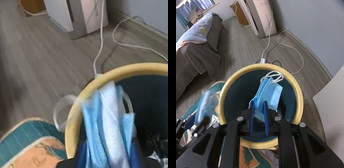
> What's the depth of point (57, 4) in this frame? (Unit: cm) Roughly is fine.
86 cm.
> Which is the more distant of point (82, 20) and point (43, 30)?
Point (43, 30).
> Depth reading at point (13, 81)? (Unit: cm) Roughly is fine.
79 cm.
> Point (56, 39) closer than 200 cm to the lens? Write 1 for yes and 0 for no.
1
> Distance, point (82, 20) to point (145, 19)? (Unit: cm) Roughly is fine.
31 cm.
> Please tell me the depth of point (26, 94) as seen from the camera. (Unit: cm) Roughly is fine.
71 cm.
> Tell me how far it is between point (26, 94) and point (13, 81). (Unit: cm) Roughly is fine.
13 cm.
